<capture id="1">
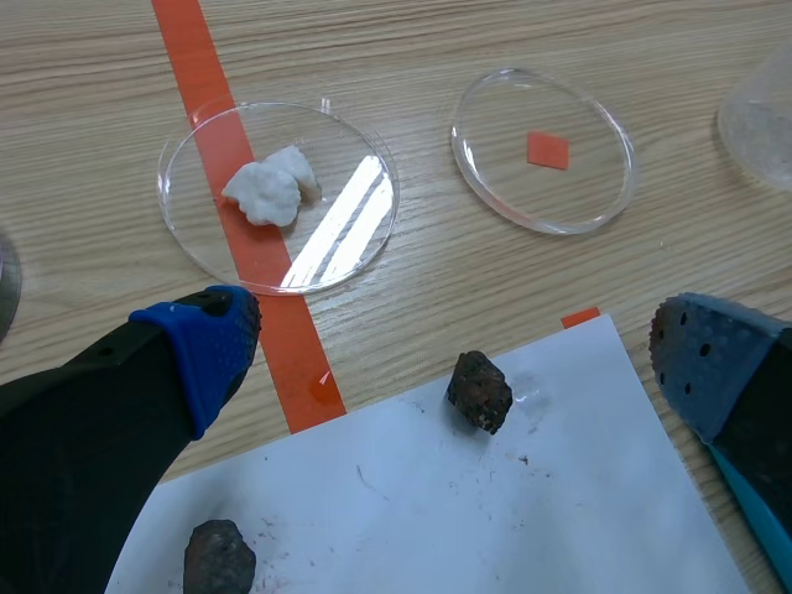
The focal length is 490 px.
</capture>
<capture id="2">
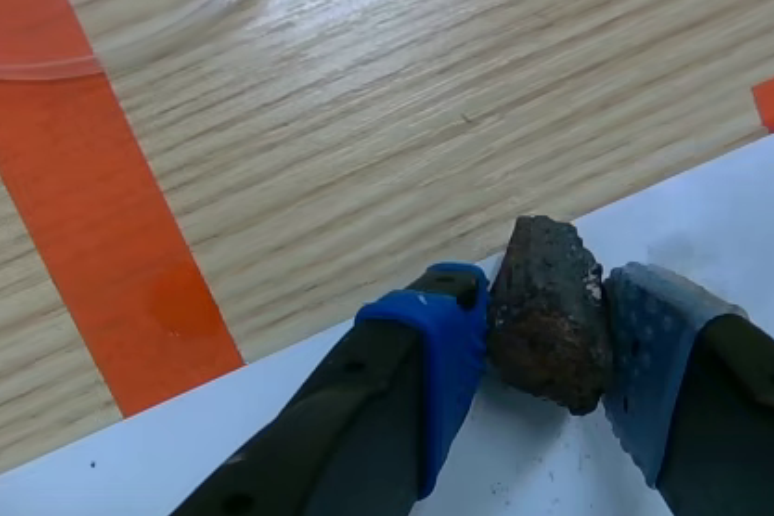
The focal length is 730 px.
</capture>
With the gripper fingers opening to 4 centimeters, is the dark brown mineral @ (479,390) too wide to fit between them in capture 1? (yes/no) No
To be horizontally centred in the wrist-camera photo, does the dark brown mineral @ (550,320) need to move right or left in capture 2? left
